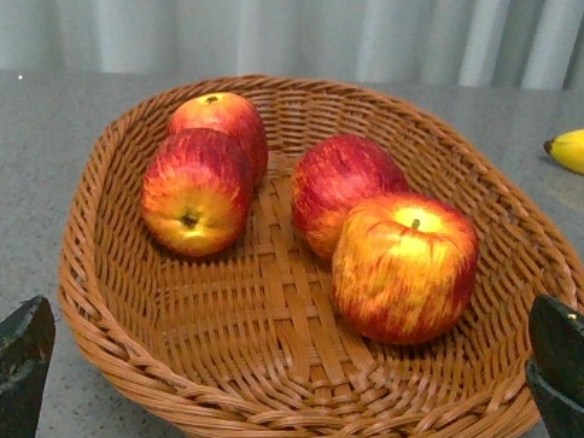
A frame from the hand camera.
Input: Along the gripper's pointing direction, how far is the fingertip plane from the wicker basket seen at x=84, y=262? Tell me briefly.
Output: 123 mm in the pointing direction.
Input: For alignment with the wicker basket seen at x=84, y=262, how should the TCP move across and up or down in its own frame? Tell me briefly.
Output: Shift 74 mm left and 85 mm down.
